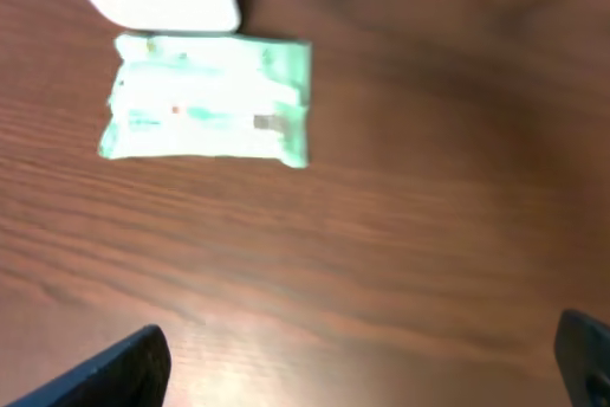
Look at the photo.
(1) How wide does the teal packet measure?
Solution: 8.3 cm
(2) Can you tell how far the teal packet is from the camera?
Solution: 26.8 cm
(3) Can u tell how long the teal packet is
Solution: 13.6 cm
